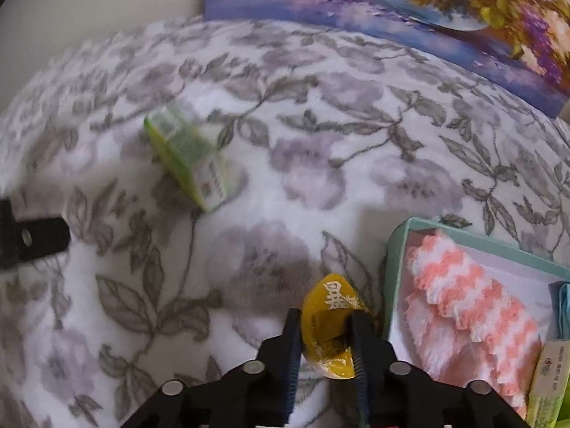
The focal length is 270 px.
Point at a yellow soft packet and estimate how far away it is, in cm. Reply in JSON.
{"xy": [331, 327], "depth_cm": 11.0}
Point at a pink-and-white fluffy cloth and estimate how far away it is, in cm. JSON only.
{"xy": [462, 310], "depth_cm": 12.5}
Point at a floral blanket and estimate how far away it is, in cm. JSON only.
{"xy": [187, 310], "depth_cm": 13.8}
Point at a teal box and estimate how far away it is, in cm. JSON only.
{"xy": [395, 253], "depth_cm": 14.3}
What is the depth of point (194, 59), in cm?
22.3
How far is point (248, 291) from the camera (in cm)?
14.7
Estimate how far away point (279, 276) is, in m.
0.153
